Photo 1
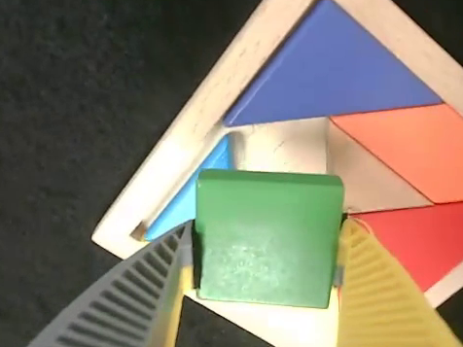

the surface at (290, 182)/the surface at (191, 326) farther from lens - the surface at (191, 326)
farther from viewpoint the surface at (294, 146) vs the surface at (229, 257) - the surface at (294, 146)
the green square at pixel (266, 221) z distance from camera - 0.116 metres
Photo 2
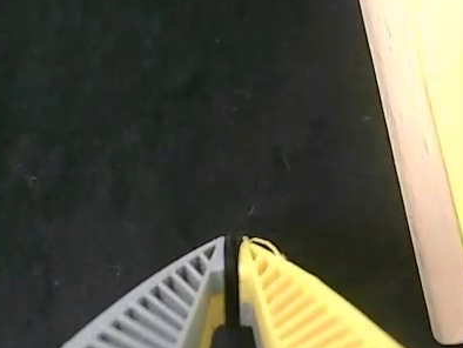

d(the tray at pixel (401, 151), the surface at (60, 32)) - 0.100 metres
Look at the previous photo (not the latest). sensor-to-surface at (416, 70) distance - 0.128 metres
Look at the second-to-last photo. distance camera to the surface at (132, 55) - 0.129 metres
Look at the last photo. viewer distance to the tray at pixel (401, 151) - 0.137 metres
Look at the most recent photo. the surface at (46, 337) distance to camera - 0.143 metres
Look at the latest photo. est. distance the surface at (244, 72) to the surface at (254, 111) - 0.011 metres
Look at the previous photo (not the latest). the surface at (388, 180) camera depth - 0.144 metres
